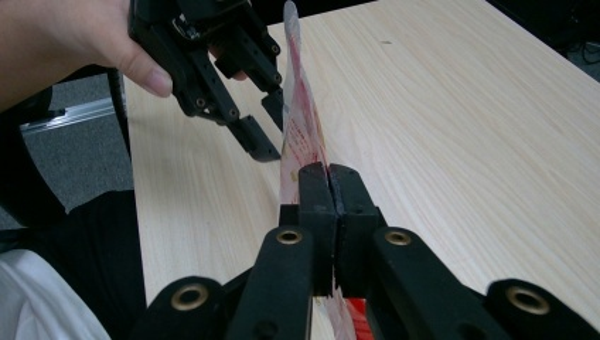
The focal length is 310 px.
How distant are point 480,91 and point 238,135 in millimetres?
345

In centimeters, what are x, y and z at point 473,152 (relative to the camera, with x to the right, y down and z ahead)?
(19.8, -2.0, 34.9)

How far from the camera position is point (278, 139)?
361mm

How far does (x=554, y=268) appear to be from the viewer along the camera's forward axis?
0.279m

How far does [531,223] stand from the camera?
0.302m

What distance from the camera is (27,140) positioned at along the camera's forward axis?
1132mm

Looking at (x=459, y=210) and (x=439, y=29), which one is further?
(x=439, y=29)

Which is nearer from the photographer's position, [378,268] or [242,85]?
[378,268]

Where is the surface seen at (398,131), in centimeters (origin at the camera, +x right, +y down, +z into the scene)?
(11.8, -4.6, 36.7)

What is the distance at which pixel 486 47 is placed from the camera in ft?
1.480

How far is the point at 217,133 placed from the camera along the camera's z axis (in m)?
0.367

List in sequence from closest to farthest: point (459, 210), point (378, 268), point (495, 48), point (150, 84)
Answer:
point (378, 268), point (150, 84), point (459, 210), point (495, 48)

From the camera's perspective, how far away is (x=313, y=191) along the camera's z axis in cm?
9.1

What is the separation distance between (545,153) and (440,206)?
15.0 centimetres

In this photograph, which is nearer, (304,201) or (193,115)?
(304,201)

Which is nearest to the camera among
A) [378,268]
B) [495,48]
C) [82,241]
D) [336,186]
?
[378,268]

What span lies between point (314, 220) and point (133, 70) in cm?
16.7

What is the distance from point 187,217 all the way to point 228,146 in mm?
94

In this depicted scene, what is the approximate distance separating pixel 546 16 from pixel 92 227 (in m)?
1.756

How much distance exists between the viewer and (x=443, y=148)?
0.353 metres

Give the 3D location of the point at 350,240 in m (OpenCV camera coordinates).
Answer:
(0.013, 0.018, 0.080)

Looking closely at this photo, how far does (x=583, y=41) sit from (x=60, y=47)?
1893 millimetres

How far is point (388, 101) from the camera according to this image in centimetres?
39.4
